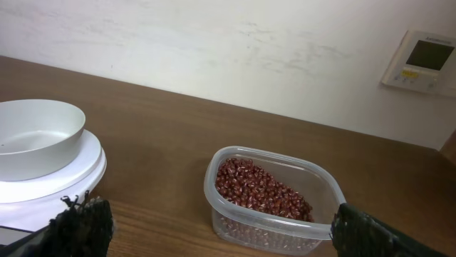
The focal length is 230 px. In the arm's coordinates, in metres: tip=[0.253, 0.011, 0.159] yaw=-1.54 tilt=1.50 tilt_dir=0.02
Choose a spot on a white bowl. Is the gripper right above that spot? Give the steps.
White bowl: pixel (41, 123)
Going straight down, the gripper lands: below the image
Offset right in the image ≈ -0.238 m
Offset up in the image ≈ 0.207 m
Image right, in the arm's axes = (cos(yaw), sin(yaw)) = (cos(-1.54), sin(-1.54)) = (0.031, -1.000)
Image up, in the arm's axes = (-sin(yaw), cos(yaw)) = (1.000, 0.031)
Move = offset right · image right + offset up · image up = -0.238 · (0.031, -1.000) + 0.207 · (1.000, 0.031) = (0.200, 0.244) m
Goal = tip + move = (0.253, 0.011) + (0.200, 0.244) = (0.453, 0.255) m
Distance to move = √(0.200² + 0.244²) = 0.315 m
Lined up (within 0.02 m)? 0.315 ≥ 0.02, so no
